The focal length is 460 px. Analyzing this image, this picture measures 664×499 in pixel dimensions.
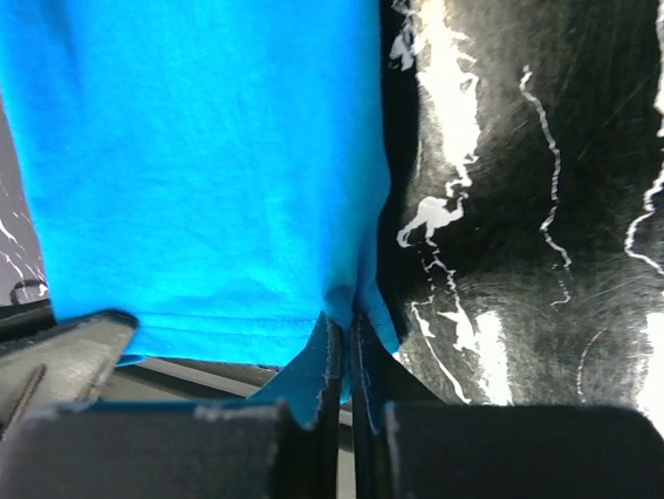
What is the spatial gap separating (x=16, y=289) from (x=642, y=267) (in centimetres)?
38.7

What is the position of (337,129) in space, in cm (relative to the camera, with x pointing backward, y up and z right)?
(-11.6, 3.0, 0.2)

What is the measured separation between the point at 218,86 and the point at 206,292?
0.244 ft

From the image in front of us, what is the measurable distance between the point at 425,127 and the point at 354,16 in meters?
0.03

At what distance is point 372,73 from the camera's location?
10.7cm

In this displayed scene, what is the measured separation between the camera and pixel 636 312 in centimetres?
10.4

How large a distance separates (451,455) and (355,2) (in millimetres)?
96

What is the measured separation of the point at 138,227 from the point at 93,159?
0.03m

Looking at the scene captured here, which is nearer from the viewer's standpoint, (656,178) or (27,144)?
(656,178)

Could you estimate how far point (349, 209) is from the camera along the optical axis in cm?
12.4

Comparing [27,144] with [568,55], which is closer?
[568,55]

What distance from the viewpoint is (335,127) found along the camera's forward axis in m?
0.12

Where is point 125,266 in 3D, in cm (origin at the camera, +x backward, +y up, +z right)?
(-17.4, -0.6, -7.7)

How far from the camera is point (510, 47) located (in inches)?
3.57

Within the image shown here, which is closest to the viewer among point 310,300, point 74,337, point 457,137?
point 457,137

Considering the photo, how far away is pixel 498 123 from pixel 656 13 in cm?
3.3

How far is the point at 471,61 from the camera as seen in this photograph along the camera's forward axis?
0.10m

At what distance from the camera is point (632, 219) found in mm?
94

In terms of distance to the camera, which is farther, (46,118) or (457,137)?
(46,118)

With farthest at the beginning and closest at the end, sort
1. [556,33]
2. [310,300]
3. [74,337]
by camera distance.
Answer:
1. [74,337]
2. [310,300]
3. [556,33]

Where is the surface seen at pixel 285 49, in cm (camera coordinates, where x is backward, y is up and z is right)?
(-11.3, 4.8, -1.1)

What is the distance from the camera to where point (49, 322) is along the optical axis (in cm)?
19.1

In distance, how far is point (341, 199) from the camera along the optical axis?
0.12 metres
